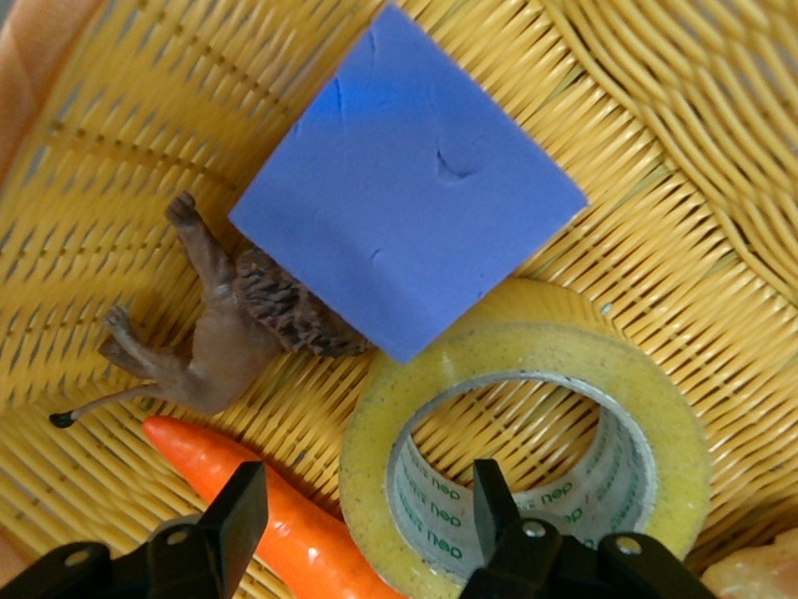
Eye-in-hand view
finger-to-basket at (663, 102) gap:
15 cm.
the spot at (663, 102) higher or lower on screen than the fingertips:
Higher.
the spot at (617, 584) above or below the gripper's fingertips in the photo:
Below.
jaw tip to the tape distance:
8 cm.
